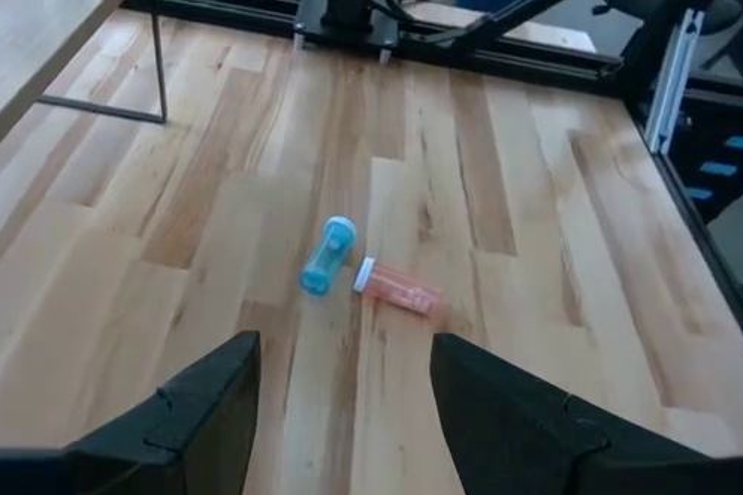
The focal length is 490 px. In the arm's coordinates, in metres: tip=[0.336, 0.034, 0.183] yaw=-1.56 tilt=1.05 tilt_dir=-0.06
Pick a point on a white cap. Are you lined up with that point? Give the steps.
White cap: pixel (362, 277)
Where the gripper would land, going straight down: below the picture
Error right in the picture ≈ 0.049 m
Error up in the picture ≈ 0.171 m
Picture right, in the arm's axes = (cos(yaw), sin(yaw)) = (cos(-1.56), sin(-1.56)) = (0.011, -1.000)
Picture up, in the arm's axes = (-sin(yaw), cos(yaw)) = (1.000, 0.011)
Move = error right × picture right + error up × picture up = 0.049 × (0.011, -1.000) + 0.171 × (1.000, 0.011) = (0.172, -0.047) m
Target = tip + move = (0.336, 0.034) + (0.172, -0.047) = (0.508, -0.013) m
Length of the move = √(0.172² + (-0.047)²) = 0.178 m
Lined up (within 0.02 m)? 0.178 ≥ 0.02, so no
